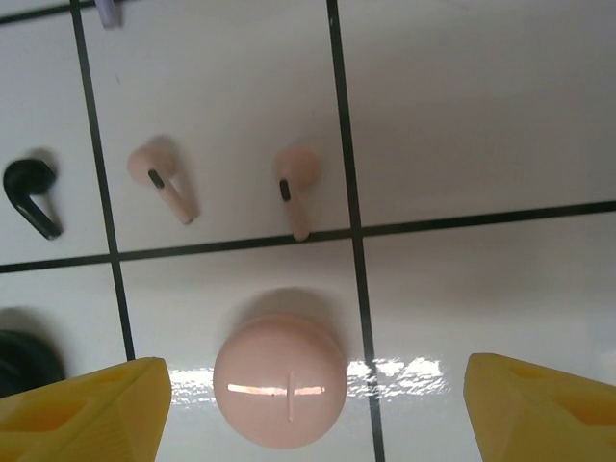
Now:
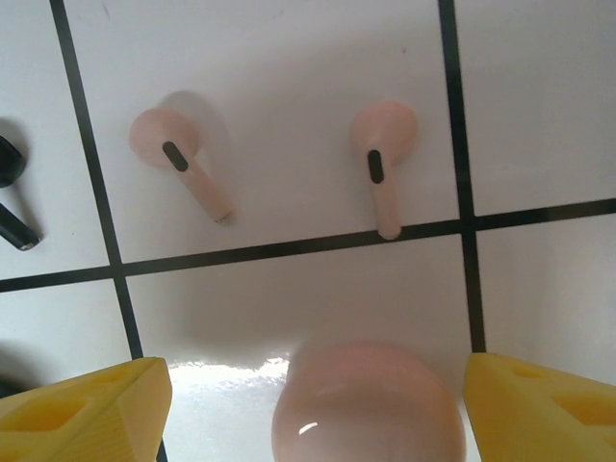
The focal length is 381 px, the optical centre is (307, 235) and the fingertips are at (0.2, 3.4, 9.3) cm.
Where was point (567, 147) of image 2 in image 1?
[423, 181]
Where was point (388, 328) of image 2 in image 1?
[301, 304]
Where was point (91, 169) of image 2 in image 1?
[101, 185]
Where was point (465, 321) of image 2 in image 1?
[355, 300]
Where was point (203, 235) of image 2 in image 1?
[174, 234]
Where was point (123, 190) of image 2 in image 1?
[121, 200]
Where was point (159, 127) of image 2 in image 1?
[146, 159]
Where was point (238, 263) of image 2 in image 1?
[198, 254]
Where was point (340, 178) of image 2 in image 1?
[269, 197]
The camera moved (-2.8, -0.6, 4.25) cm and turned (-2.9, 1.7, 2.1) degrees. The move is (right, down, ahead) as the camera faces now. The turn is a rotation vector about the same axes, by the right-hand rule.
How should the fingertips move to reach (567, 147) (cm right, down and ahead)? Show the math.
Match in image 1: (423, 181)
Lens distortion: small
With the camera's turn undone = (423, 181) rotated by (2.9, -1.7, -2.1) degrees = (409, 158)
Parallax in x = 409 - 567 = -158 px
Pixels from centre = 409 - 307 = 102 px
Depth = (focal length * move right - pixels from centre * move ahead) / parallax = (381 * (-2.8) - 102 * 4.25) / (-158) = (-1066.8 - 433.5) / (-158) = -1500.3 / (-158) = 9.5 cm
Right of the camera = (x - centre x) * depth / focal length = (567 - 307) * 9.5 / 381 = 6.5 cm
Down from the camera = (y - centre y) * depth / focal length = (147 - 235) * 9.5 / 381 = -2.2 cm
From the fingertips = (right, down, depth) - fingertips = (6.5, -2.2, 9.5) - (0.2, 3.4, 9.3) = (6.3, -5.6, 0.2) cm
Would the fingertips close on that exact spot? no
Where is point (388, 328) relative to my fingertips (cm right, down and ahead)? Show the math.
Match in image 1: (301, 304)
Lens distortion: small
With the camera's turn undone = (301, 304) rotated by (2.9, -1.7, -2.1) degrees = (292, 285)
Parallax in x = 292 - 388 = -96 px
Pixels from centre = 292 - 307 = -15 px
Depth = (focal length * move right - pixels from centre * move ahead) / parallax = (381 * (-2.8) - (-15) * 4.25) / (-96) = (-1066.8 - (-63.75)) / (-96) = -1003.05 / (-96) = 10.4 cm
Right of the camera = (x - centre x) * depth / focal length = (388 - 307) * 10.4 / 381 = 2.2 cm
Down from the camera = (y - centre y) * depth / focal length = (328 - 235) * 10.4 / 381 = 2.5 cm
From the fingertips = (right, down, depth) - fingertips = (2.2, 2.5, 10.4) - (0.2, 3.4, 9.3) = (2.0, -0.9, 1.1) cm
Would the fingertips close on that exact spot? maybe
